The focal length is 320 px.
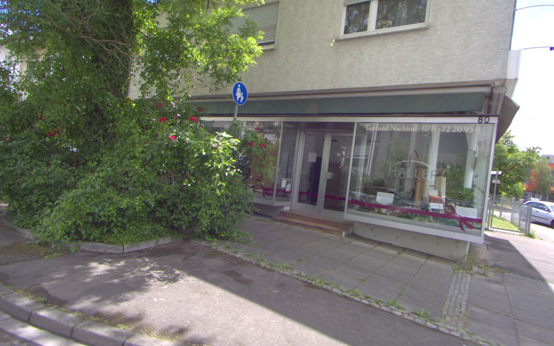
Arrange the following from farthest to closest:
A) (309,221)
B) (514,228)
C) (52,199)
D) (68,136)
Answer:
(514,228)
(309,221)
(68,136)
(52,199)

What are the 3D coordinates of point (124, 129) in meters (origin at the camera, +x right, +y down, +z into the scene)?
(-2.55, -0.69, 5.34)

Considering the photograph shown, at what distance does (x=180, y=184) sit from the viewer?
535 cm

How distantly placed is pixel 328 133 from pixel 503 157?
3101 centimetres

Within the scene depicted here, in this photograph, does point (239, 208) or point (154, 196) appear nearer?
point (154, 196)

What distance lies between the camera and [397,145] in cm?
1221

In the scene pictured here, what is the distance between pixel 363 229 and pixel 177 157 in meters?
4.65

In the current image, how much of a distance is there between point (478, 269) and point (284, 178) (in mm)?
5104

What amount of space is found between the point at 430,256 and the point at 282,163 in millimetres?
4541

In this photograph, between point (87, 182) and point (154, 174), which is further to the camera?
point (154, 174)

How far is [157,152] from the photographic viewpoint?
5187mm

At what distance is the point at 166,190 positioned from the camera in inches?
200

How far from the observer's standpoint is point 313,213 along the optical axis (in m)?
8.86

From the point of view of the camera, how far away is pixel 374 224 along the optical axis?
689 cm

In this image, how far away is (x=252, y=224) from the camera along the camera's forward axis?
753 centimetres

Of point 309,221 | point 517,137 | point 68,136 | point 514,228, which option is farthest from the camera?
point 517,137

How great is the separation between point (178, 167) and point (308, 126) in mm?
4567

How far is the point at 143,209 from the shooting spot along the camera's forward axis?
4927 mm

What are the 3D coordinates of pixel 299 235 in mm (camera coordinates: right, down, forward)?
(511, 1343, 6987)

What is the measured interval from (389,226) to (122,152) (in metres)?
5.40

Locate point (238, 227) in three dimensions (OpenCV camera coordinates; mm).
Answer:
(-872, 1185, 7083)

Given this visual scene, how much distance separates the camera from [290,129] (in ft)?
30.6
